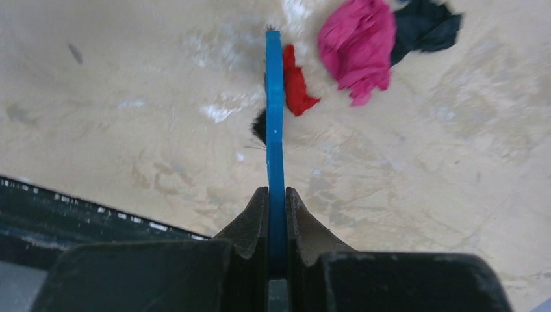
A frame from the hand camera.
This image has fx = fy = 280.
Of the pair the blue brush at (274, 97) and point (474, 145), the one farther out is point (474, 145).
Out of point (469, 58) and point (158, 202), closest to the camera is point (469, 58).
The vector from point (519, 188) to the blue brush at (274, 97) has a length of 0.333 metres.
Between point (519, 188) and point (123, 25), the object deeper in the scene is point (519, 188).
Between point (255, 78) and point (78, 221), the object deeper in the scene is point (78, 221).
